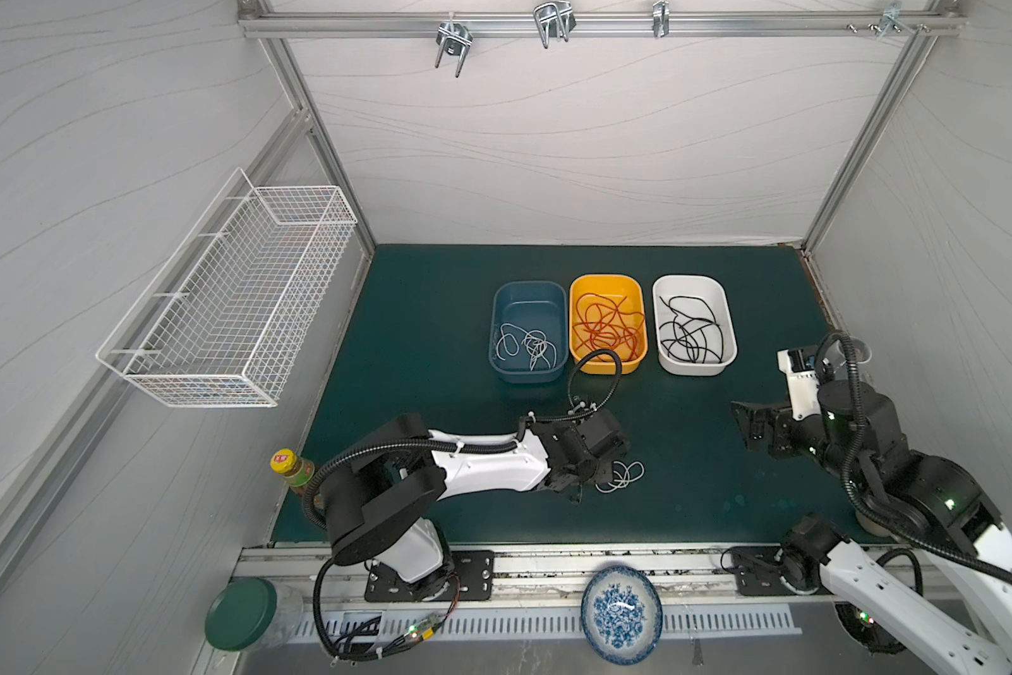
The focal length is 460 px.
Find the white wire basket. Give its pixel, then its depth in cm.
(223, 323), 68.6 cm
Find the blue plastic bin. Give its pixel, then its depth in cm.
(530, 320), 108.2 cm
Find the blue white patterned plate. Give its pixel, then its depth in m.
(621, 615), 0.710 m
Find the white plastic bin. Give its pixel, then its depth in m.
(696, 335), 1.048 m
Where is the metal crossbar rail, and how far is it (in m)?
(250, 25), 0.786 m
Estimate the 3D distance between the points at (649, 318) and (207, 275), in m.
0.79
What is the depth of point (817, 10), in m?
0.83
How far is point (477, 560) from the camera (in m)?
0.76
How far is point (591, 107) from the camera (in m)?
0.95
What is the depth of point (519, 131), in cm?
101.1
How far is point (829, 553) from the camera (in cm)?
64.1
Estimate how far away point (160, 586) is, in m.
0.62
